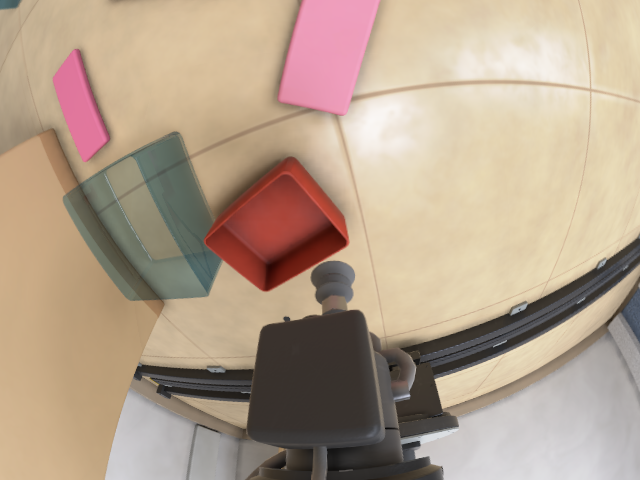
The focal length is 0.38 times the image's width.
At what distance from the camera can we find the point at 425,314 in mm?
482

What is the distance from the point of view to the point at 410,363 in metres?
0.080

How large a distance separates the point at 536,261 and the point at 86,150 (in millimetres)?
908

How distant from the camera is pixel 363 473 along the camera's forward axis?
38 mm

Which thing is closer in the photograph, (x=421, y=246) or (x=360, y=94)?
(x=360, y=94)

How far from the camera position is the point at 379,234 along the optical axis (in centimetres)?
35.4

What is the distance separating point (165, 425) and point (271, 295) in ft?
4.143

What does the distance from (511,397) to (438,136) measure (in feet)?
6.100

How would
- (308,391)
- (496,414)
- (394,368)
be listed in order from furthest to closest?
(496,414)
(394,368)
(308,391)

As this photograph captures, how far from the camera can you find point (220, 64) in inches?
8.28

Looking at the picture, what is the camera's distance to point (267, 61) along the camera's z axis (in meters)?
0.214

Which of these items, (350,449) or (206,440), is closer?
(350,449)

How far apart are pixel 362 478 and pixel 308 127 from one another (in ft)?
0.969

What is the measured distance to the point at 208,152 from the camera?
0.275 meters

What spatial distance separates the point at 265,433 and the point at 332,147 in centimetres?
28.4

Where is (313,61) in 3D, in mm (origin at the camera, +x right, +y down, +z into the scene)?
(-7, -186, 204)

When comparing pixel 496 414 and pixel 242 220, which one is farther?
pixel 496 414

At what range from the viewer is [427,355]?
52.9cm

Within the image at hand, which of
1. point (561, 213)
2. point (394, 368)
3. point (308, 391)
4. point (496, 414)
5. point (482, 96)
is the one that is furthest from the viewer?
point (496, 414)

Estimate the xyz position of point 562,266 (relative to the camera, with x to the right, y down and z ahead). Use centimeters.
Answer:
(66.9, 7.3, 42.3)

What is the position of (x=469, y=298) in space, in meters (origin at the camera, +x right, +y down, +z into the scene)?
(0.335, 0.131, 0.459)

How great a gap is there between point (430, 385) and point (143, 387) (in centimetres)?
125.7

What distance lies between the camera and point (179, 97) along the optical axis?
228mm
